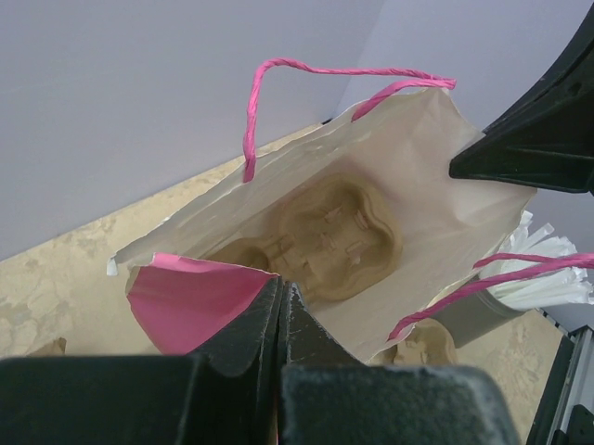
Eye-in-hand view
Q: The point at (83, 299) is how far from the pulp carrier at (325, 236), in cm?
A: 40.1 centimetres
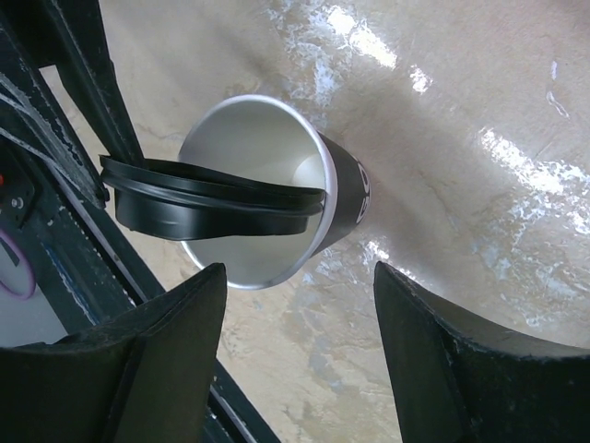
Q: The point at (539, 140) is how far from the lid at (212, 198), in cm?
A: 19.0 centimetres
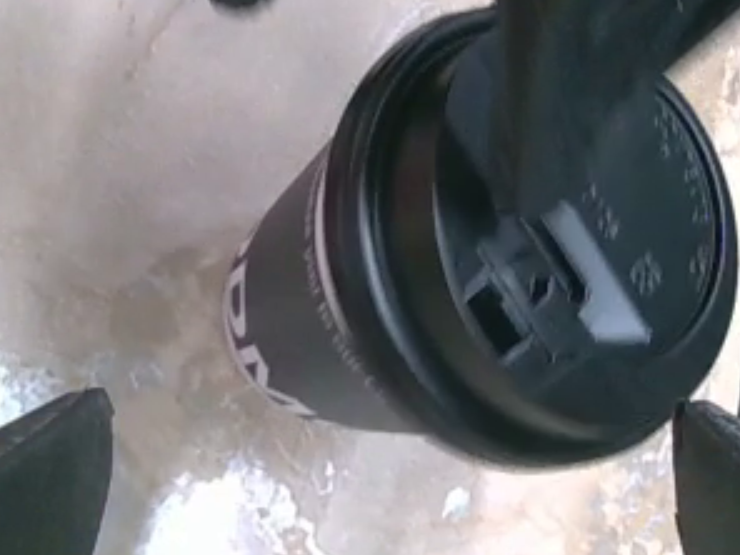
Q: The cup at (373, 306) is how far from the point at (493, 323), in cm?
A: 1.9 centimetres
